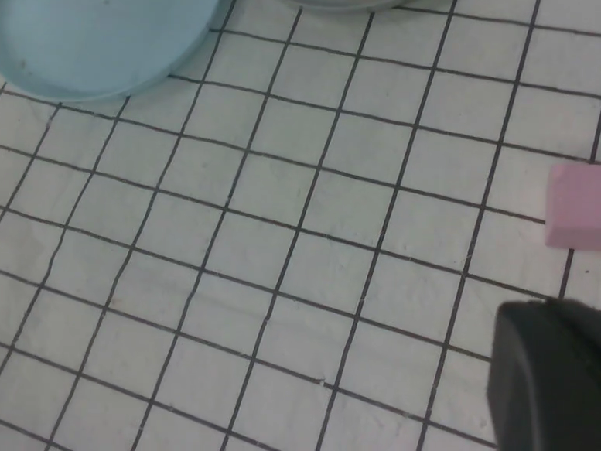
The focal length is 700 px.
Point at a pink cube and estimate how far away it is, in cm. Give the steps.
Pixel: (590, 189)
Edges: (587, 249), (592, 165)
Span in pixels = √((592 − 587)² + (249 − 165)²) = 84 px
Physical span ≈ 4.3 cm
Distance from the camera = focal length × physical span ÷ span in pixels = 700 × 4.3 ÷ 84 = 35.8 cm
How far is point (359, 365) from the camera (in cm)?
37.3
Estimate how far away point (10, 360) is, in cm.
42.2
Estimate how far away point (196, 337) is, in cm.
39.9
